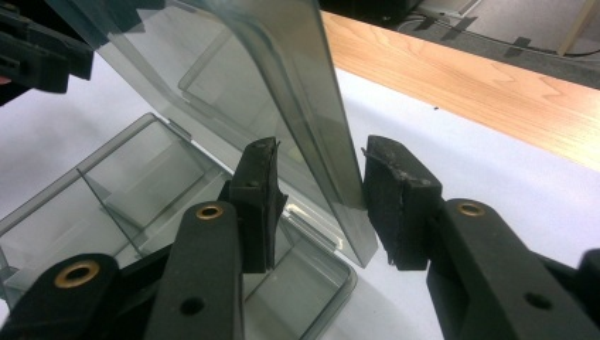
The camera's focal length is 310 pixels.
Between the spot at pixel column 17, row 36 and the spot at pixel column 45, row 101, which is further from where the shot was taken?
Between the spot at pixel column 45, row 101 and the spot at pixel column 17, row 36, the greater distance from the camera belongs to the spot at pixel column 45, row 101.
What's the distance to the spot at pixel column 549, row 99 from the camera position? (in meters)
Along the camera's viewing axis, the spot at pixel column 549, row 99 is 0.249 m out.
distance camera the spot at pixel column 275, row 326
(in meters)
The distance between the lens and the spot at pixel column 275, row 326 is 0.169 m.
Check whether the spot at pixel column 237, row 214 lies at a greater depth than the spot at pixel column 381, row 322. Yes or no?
no
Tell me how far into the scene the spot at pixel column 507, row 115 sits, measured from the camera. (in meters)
In this image, the depth of the spot at pixel column 507, row 115 is roughly 0.248 m.
